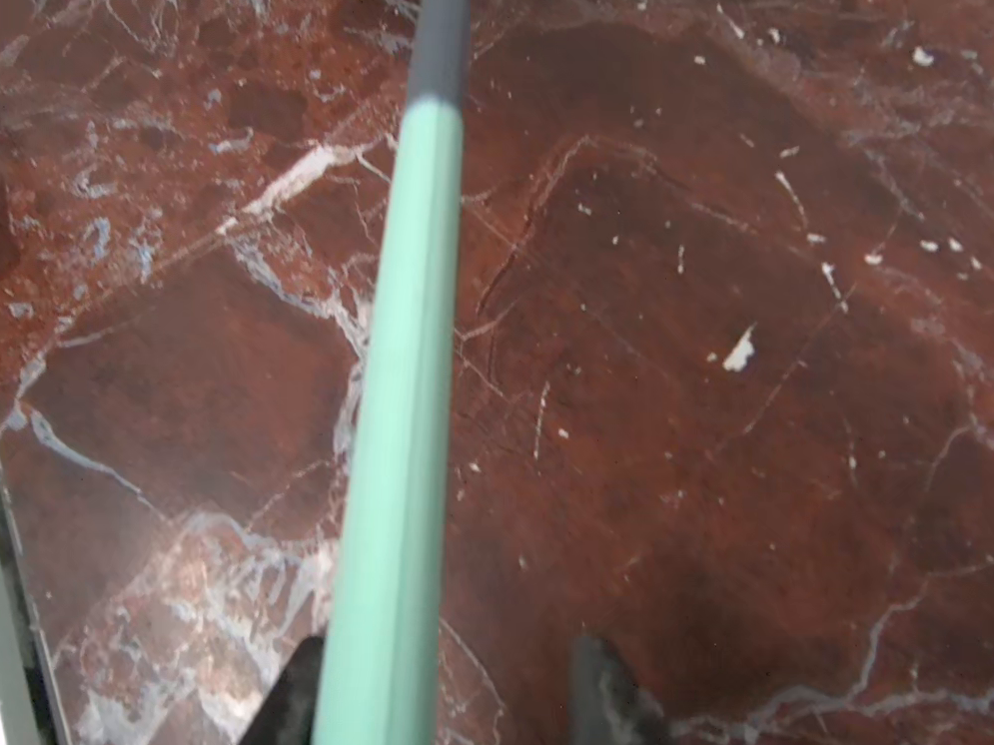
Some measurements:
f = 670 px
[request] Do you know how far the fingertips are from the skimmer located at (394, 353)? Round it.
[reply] 5 centimeters.
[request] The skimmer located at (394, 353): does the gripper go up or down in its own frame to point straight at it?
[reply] Up.
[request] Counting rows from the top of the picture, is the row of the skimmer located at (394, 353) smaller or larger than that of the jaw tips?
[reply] Smaller.
